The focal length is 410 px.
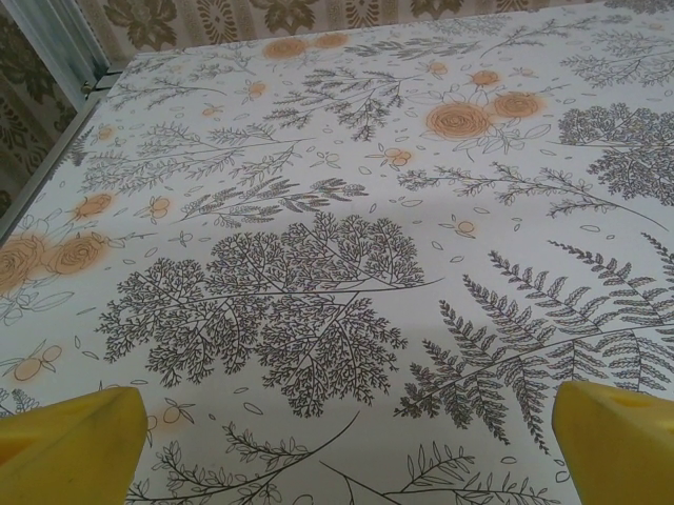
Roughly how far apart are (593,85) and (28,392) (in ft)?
1.199

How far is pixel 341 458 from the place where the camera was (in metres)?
0.148

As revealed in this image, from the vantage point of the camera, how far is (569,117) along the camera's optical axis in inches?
10.05

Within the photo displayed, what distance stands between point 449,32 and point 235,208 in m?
0.248

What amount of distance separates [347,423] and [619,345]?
0.112 m

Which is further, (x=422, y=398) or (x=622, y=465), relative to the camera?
(x=422, y=398)

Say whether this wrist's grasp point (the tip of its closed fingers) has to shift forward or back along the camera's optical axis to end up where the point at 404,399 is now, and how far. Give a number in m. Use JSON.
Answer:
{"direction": "forward", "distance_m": 0.064}

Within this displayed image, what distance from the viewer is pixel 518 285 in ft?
0.603

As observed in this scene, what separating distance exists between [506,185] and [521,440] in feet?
0.437

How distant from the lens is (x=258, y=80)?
12.99 inches

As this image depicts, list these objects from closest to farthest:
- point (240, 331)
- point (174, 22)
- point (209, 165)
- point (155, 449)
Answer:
1. point (155, 449)
2. point (240, 331)
3. point (209, 165)
4. point (174, 22)

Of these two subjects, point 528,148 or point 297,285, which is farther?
point 528,148

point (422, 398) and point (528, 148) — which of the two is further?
point (528, 148)

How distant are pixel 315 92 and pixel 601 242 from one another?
217 millimetres

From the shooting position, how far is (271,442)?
0.504 ft

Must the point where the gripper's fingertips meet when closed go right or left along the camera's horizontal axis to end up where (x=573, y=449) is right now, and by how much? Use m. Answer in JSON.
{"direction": "right", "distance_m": 0.048}

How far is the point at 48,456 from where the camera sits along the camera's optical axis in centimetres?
6.6

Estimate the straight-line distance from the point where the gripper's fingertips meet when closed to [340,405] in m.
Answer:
0.070

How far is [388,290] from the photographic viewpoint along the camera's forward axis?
190mm

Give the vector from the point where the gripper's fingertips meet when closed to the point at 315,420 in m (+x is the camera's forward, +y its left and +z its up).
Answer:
(0.063, 0.011, -0.030)

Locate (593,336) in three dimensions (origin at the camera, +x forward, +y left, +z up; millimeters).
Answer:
(165, -103, -34)

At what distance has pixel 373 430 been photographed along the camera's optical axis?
0.499ft

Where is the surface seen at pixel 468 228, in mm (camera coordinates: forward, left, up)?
(208, -65, 12)

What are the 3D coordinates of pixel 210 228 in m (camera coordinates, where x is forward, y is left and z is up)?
(0.229, 0.073, 0.014)

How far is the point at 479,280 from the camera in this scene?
18.8 cm

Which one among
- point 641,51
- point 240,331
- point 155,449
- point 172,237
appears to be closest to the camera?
point 155,449

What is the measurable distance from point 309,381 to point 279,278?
0.056 m
